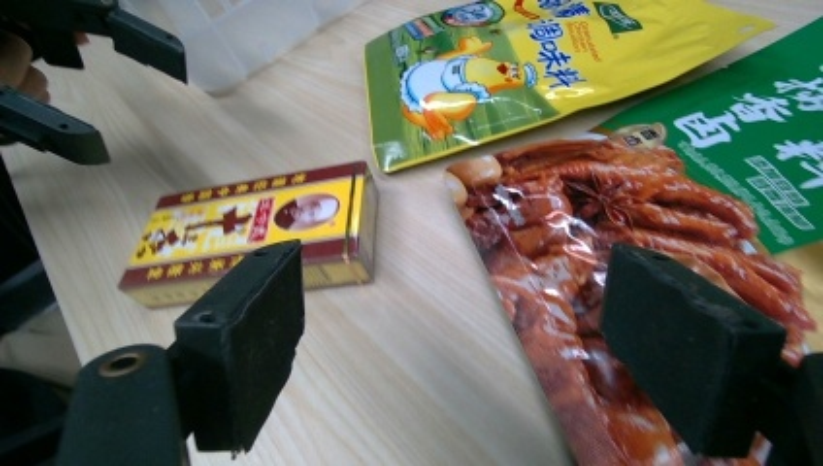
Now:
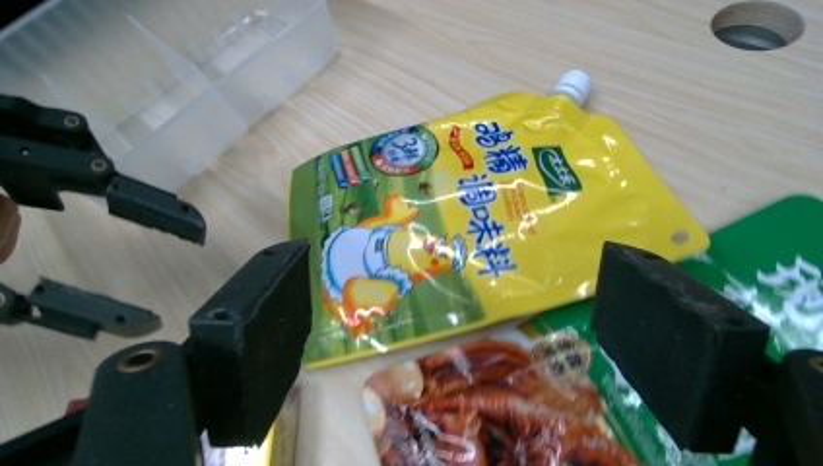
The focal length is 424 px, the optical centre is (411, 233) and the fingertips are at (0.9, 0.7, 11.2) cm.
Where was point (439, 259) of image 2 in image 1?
[512, 78]
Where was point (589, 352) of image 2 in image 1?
[663, 129]
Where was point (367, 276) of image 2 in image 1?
[446, 91]
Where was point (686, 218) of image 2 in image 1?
[752, 19]
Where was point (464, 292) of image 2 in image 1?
[537, 102]
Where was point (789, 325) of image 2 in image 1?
out of view
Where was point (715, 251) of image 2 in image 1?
[773, 55]
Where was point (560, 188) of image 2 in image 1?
[622, 27]
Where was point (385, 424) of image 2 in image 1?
[467, 198]
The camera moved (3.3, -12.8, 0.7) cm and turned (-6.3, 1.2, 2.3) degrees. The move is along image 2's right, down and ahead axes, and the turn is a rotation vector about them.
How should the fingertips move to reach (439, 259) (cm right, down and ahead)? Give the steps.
Match in image 1: (512, 78)
Lens distortion: small
Corrected for the turn = (512, 78) rotated by (6.3, -1.2, -2.3) degrees = (500, 20)
Disparity in y = 20 - 259 = -239 px
Pixels from centre = 20 - 233 = -213 px
Depth = (focal length * move down - pixels from centre * move ahead) / disparity = (424 * (-12.8) - (-213) * 0.7) / (-239) = (-5427.2 - (-149.1)) / (-239) = -5278.1 / (-239) = 22.1 cm
Right of the camera = (x - centre x) * depth / focal length = (439 - 411) * 22.1 / 424 = 1.5 cm
Down from the camera = (y - centre y) * depth / focal length = (259 - 233) * 22.1 / 424 = 1.4 cm
From the fingertips = (right, down, depth) - fingertips = (1.5, 1.4, 22.1) - (0.9, 0.7, 11.2) = (0.6, 0.7, 10.9) cm
Between the fingers? no
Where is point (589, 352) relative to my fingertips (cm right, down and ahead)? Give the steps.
Match in image 1: (663, 129)
Lens distortion: small
Corrected for the turn = (663, 129) rotated by (6.3, -1.2, -2.3) degrees = (654, 69)
Disparity in y = 69 - 352 = -283 px
Pixels from centre = 69 - 233 = -164 px
Depth = (focal length * move down - pixels from centre * move ahead) / disparity = (424 * (-12.8) - (-164) * 0.7) / (-283) = (-5427.2 - (-114.8)) / (-283) = -5312.4 / (-283) = 18.8 cm
Right of the camera = (x - centre x) * depth / focal length = (589 - 411) * 18.8 / 424 = 7.9 cm
Down from the camera = (y - centre y) * depth / focal length = (352 - 233) * 18.8 / 424 = 5.3 cm
From the fingertips = (right, down, depth) - fingertips = (7.9, 5.3, 18.8) - (0.9, 0.7, 11.2) = (7.0, 4.6, 7.6) cm
Between the fingers? no
